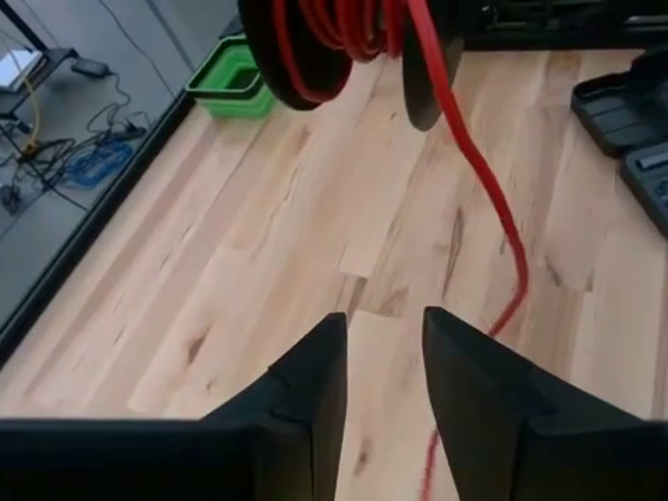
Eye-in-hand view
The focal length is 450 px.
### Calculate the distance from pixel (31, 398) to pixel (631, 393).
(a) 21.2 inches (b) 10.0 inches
a

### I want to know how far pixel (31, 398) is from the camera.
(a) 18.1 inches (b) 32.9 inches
a

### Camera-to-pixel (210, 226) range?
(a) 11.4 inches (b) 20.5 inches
b

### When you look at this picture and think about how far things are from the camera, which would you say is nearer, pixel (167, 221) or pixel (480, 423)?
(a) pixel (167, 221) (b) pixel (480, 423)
b

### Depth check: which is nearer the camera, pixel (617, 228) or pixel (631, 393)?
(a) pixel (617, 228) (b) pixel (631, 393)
b

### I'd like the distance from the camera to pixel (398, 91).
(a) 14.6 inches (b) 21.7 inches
b

